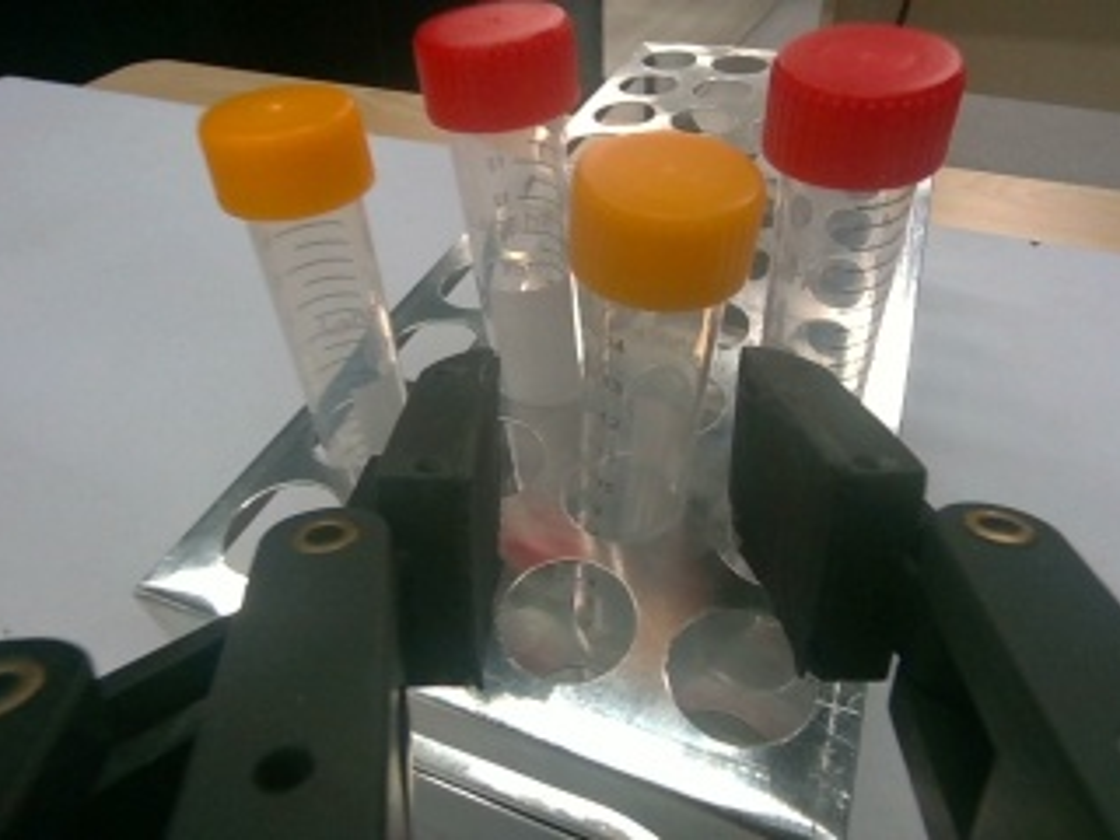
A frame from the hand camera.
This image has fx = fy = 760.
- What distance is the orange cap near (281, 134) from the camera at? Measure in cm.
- It's about 9.3 centimetres away.
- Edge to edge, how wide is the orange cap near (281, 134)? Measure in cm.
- I'd put it at 1.9 centimetres.
